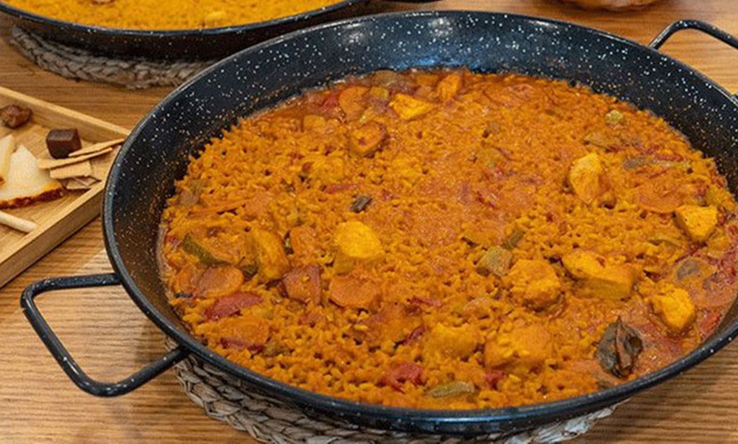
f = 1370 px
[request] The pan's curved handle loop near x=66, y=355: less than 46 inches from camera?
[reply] yes
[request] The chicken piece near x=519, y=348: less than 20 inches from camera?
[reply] no
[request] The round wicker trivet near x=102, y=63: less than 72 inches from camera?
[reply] yes
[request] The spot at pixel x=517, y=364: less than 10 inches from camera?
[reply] no
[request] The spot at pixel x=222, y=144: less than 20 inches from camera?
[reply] no
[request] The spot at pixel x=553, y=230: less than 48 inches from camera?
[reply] yes
